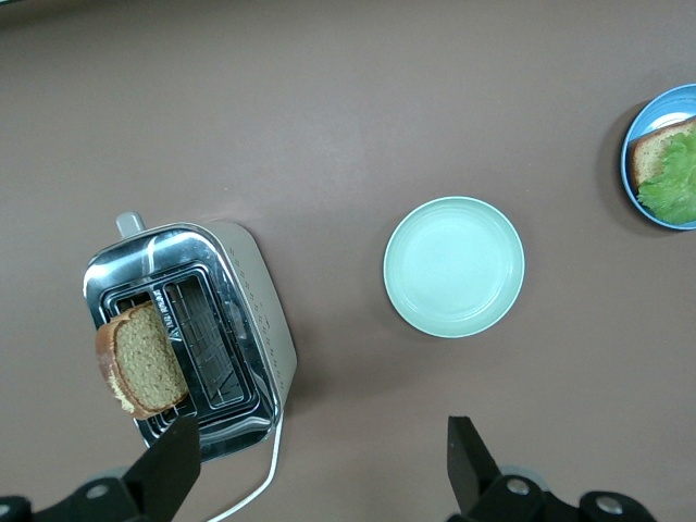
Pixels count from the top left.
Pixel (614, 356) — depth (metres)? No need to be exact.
0.63 metres
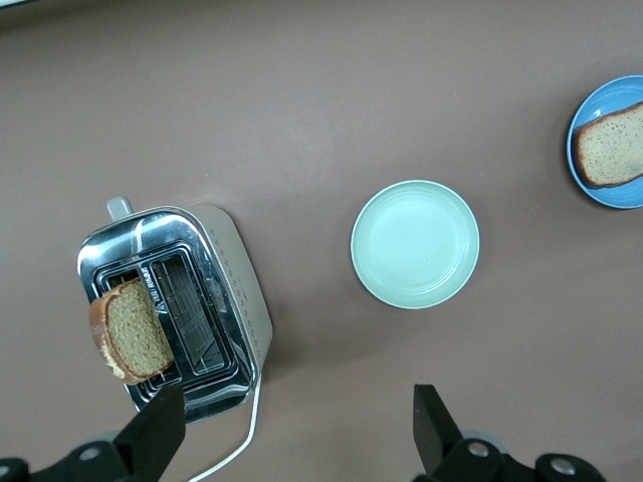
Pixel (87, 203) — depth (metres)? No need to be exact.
0.60 metres
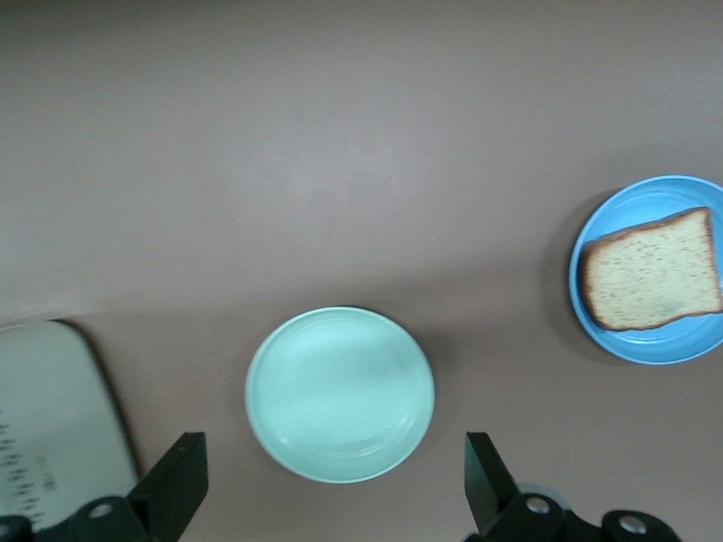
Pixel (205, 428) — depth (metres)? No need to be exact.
0.50 metres
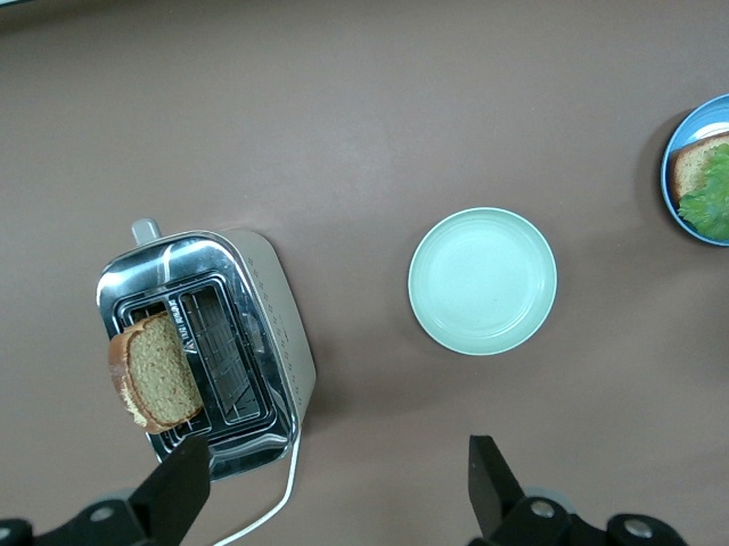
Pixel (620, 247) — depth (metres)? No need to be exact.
0.60 metres
